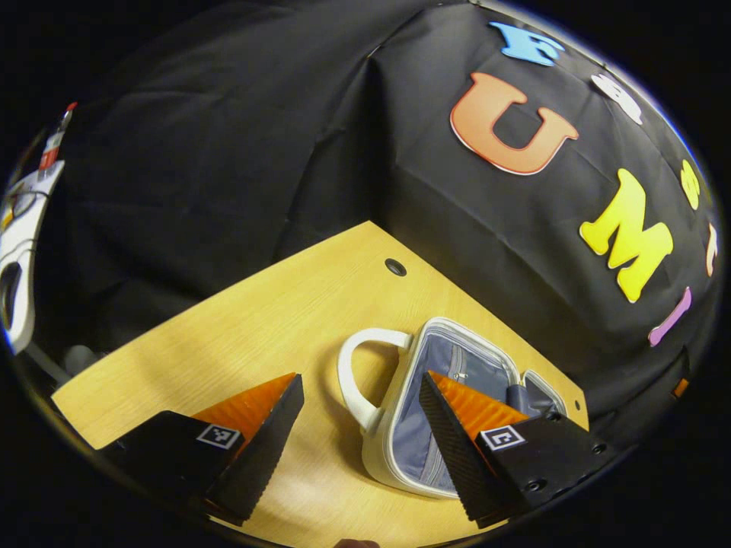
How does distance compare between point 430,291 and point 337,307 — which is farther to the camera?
point 430,291

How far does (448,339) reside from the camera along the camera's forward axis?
0.877 feet

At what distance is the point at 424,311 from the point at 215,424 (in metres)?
0.364

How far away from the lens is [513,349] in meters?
0.468

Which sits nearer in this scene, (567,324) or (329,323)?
(329,323)

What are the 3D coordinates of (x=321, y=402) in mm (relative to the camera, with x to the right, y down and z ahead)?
(-40, 132, 188)

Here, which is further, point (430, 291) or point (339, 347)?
point (430, 291)

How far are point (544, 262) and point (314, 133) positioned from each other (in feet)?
2.071

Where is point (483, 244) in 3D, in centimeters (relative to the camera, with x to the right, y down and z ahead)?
(27.3, -7.8, 50.6)

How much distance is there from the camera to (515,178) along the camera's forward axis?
417mm

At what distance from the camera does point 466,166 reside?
44.8 centimetres

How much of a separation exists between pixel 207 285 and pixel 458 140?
745 millimetres

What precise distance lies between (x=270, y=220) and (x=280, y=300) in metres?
0.383

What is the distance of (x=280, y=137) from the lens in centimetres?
40.0

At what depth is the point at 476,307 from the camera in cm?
52.5

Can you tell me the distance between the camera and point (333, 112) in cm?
41.9

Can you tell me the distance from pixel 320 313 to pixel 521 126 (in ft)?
1.942

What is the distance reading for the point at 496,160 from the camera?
0.416 m

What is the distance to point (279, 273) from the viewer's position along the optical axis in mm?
287

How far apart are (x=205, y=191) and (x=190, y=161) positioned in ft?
0.285

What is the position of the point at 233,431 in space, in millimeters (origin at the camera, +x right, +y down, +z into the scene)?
(-51, 68, 62)

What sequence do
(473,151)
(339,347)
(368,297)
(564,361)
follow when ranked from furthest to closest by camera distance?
1. (564,361)
2. (473,151)
3. (368,297)
4. (339,347)

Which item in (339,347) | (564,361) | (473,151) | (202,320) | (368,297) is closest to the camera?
(202,320)
